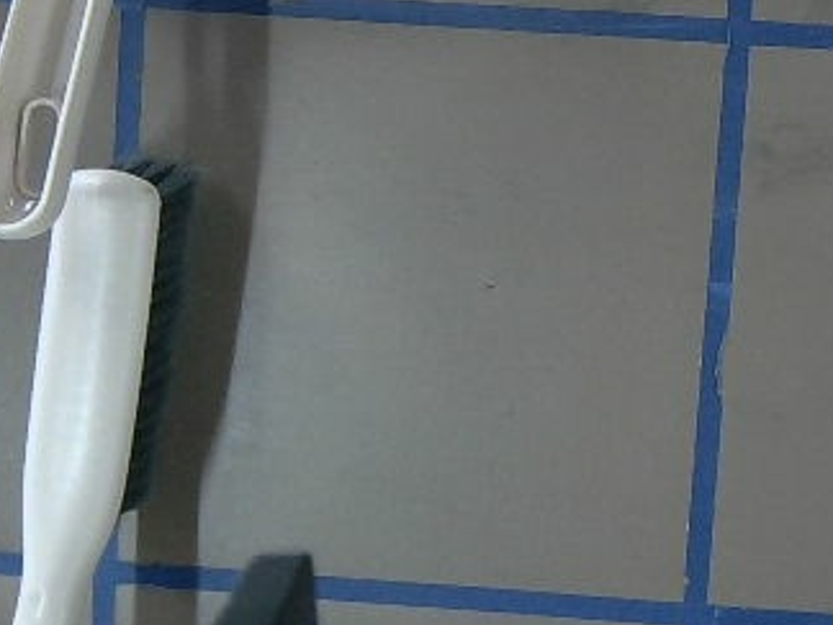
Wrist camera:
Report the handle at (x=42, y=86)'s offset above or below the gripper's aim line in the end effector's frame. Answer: up by 52 mm
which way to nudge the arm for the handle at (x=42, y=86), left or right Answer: left
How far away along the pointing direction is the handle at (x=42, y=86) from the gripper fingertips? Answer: about 258 mm
